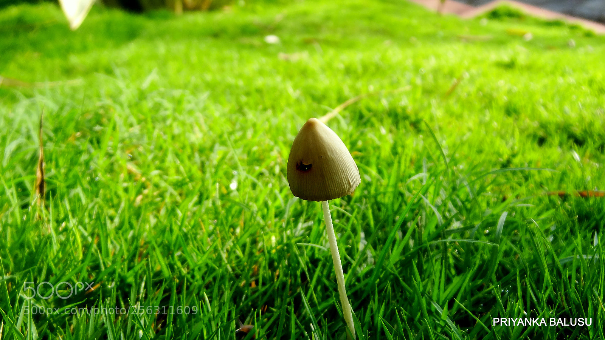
1. how long is the mushroom @ (x=324, y=183) actually, not in the image
No need to be exact. Answer in a sentence.
My estimate is 6 cm.
2. The mushroom @ (x=324, y=183) width? No need to be exact. Tell me briefly.
Something like 2 cm.
